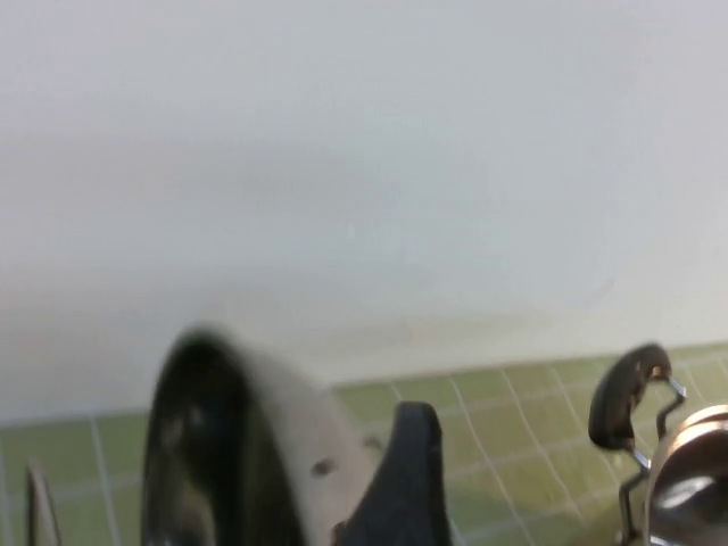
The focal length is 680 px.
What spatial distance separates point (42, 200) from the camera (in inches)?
11.83

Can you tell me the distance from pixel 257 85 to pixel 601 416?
23.2 centimetres

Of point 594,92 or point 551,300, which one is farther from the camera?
point 551,300

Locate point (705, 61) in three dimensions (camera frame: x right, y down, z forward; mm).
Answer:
(179, -114, 359)

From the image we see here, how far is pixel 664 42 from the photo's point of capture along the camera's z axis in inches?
13.30

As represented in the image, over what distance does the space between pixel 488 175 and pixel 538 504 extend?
0.251 meters

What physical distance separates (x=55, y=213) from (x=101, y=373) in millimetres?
139

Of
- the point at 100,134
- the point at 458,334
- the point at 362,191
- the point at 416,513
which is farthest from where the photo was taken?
the point at 458,334

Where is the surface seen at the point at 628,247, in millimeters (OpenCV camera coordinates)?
(195, -25, 501)

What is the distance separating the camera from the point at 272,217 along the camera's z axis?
0.356 m

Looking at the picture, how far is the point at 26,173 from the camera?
28.6 centimetres

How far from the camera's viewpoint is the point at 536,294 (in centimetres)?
51.4

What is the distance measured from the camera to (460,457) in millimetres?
502

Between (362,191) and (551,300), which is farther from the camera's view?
(551,300)

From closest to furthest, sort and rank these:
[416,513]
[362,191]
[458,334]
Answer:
[416,513] < [362,191] < [458,334]

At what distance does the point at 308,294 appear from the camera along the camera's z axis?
422mm

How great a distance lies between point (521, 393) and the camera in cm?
56.4

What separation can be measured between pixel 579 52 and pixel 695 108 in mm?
107

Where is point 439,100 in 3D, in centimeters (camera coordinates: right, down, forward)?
(3.8, -8.5, 32.4)

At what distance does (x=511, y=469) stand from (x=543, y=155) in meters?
0.243

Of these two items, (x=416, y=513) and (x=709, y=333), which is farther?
(x=709, y=333)

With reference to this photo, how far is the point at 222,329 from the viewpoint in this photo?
16.60 inches

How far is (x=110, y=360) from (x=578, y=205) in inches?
11.99
